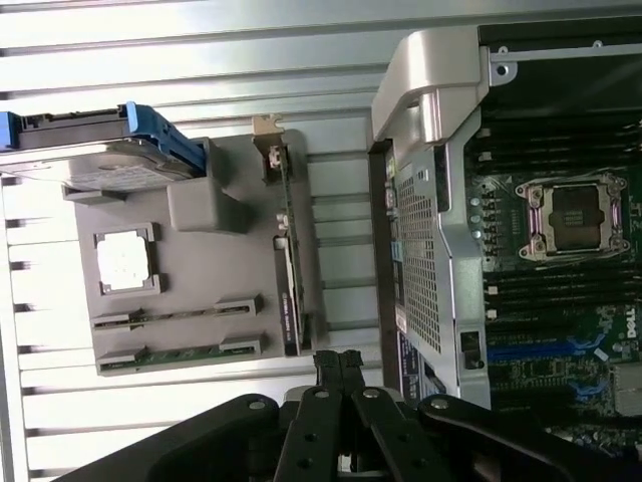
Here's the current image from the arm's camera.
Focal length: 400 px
- distance from camera to the tray at pixel (202, 261)?
Options: 359mm | 754mm | 171mm | 1586mm
- 359mm
- From where the camera stands, is point (482, 80) or point (266, 137) closer?
Options: point (482, 80) | point (266, 137)
- point (482, 80)
- From the camera, how far is point (313, 318)?
Options: 681mm | 334mm | 2832mm | 1389mm
- 334mm
